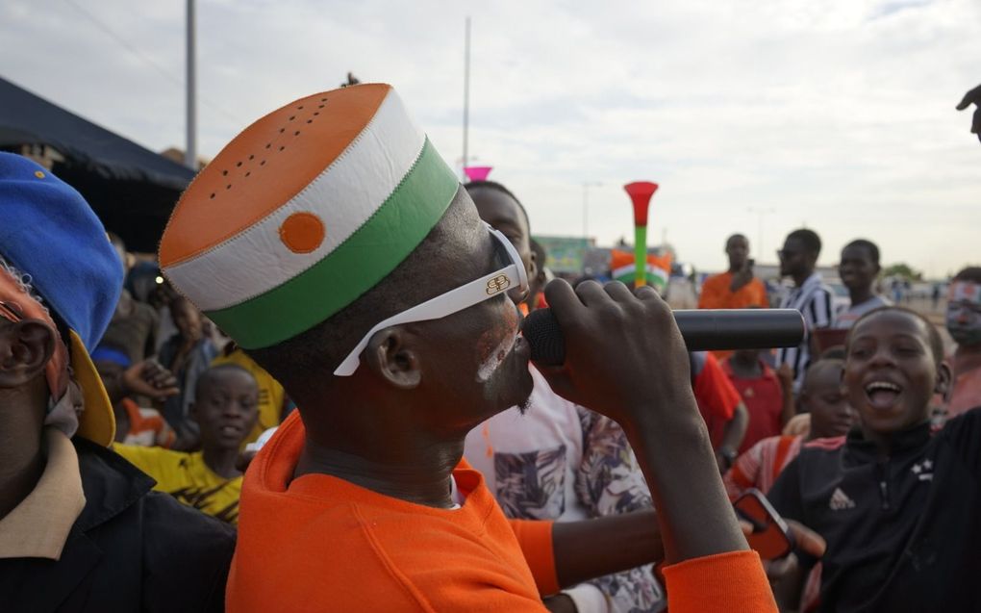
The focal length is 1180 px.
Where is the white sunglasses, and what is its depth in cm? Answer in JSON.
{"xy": [449, 300], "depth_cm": 80.6}
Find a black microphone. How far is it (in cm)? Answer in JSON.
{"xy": [691, 330], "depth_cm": 86.3}
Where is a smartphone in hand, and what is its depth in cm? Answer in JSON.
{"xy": [765, 525], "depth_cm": 107.8}
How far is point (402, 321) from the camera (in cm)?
79.6
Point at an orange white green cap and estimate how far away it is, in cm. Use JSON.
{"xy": [304, 213], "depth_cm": 75.5}
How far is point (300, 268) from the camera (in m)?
0.77
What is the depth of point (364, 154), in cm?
77.4
